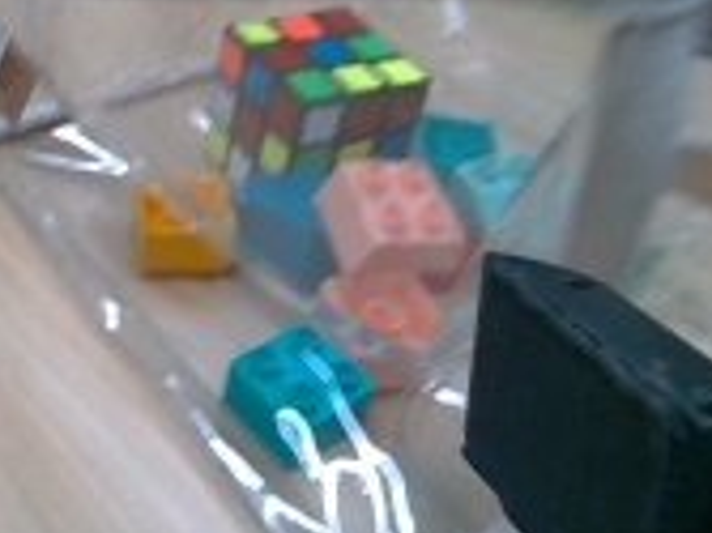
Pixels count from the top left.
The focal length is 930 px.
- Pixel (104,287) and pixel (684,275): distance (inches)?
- About 8.7in apart.
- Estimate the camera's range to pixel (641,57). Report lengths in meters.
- Close to 0.125m.
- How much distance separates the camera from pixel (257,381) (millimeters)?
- The camera is 271mm from pixel (257,381).
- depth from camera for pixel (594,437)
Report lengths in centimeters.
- 8.6cm from the camera.
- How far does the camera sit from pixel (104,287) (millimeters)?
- It's about 308mm away.
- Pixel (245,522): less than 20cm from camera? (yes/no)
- No.
